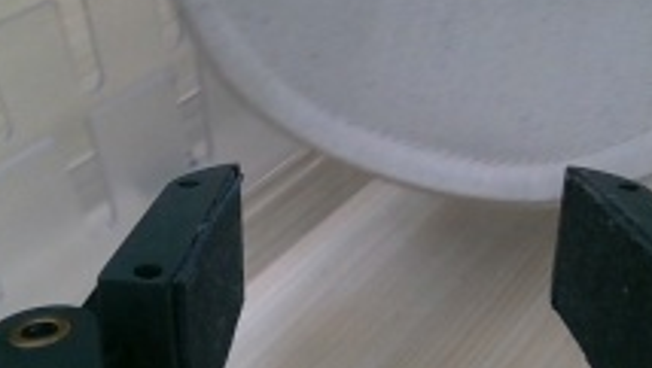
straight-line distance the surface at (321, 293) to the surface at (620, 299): 143 millimeters
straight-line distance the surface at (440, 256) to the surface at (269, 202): 68 millimeters
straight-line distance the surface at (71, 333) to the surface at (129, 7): 206 millimeters
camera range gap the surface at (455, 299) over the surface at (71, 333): 147 millimeters
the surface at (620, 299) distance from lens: 89 millimeters
